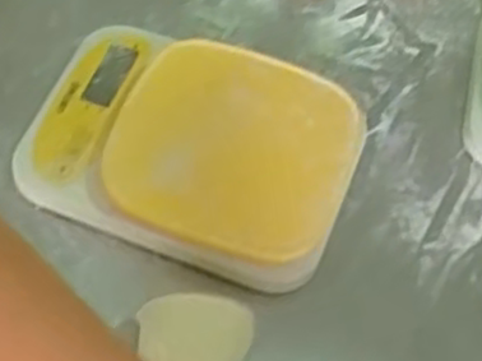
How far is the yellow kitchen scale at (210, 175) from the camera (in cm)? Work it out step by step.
Opposite edges: (49, 92), (343, 204)
Real size ≈ 19.6 cm
Apparent size = √((343 − 49)² + (204 − 92)²) = 315 px
Focal length ≈ 900 px
Depth = focal length × real size / apparent size = 900 × 19.6 / 315 = 56.0 cm
